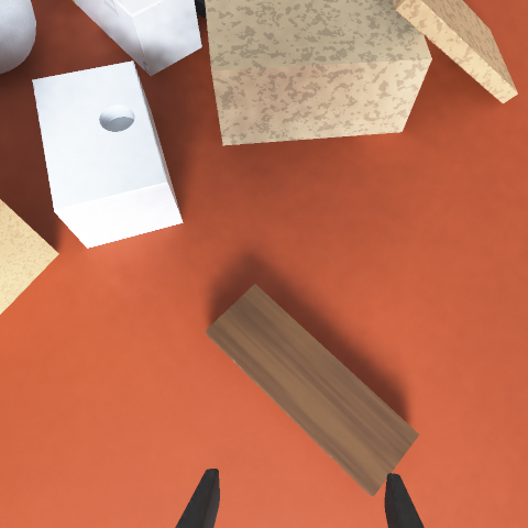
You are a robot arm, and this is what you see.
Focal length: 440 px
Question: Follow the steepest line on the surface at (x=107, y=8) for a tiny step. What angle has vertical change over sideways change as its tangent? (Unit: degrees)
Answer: 90

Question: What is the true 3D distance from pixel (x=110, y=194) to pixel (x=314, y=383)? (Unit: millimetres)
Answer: 108

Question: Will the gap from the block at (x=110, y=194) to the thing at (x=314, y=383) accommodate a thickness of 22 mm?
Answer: yep

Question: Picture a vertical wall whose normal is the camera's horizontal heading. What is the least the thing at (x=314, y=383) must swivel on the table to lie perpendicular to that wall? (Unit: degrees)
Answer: 43

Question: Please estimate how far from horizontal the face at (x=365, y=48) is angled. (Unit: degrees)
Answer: 0

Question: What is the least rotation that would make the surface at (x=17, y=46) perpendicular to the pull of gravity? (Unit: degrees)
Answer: 76

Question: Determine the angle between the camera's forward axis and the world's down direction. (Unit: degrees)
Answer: 23

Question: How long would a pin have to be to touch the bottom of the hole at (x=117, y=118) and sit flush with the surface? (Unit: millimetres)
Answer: 7

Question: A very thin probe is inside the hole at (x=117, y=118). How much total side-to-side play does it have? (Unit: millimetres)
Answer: 14

